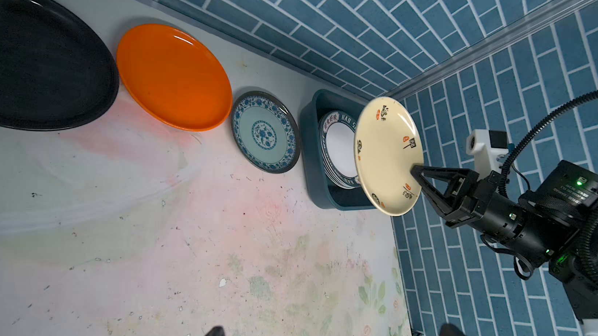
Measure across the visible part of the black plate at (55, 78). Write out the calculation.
True span ≈ 13.9 cm
Opposite edges: (55, 2), (55, 129)
Apparent span = 129 - 2 = 127 px
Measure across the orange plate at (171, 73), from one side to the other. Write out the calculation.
True span ≈ 13.7 cm
Opposite edges: (144, 108), (204, 45)
Apparent span = sqrt((204 - 144)^2 + (108 - 45)^2) = 87 px
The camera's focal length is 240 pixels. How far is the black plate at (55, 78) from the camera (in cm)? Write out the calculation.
Depth = focal length * true span / apparent span = 240 * 13.9 / 127 = 26.3 cm
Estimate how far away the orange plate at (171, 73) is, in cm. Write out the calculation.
Depth = focal length * true span / apparent span = 240 * 13.7 / 87 = 37.8 cm
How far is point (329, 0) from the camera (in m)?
0.442
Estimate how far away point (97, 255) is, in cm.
27.8
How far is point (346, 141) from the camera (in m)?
0.602
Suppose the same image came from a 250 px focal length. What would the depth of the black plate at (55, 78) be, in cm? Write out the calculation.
Depth = focal length * true span / apparent span = 250 * 13.9 / 127 = 27.4 cm
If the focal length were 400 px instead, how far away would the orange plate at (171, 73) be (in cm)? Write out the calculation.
Depth = focal length * true span / apparent span = 400 * 13.7 / 87 = 63.0 cm
